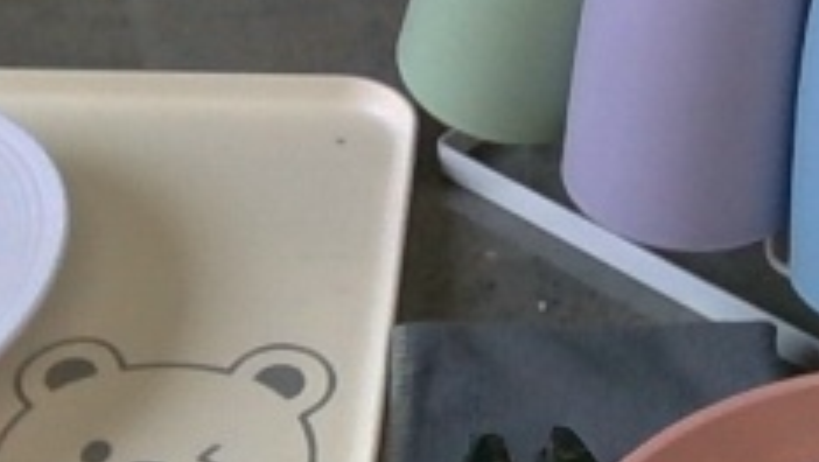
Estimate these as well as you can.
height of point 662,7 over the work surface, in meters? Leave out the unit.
0.127
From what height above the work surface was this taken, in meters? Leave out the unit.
0.307
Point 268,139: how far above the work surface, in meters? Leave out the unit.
0.000
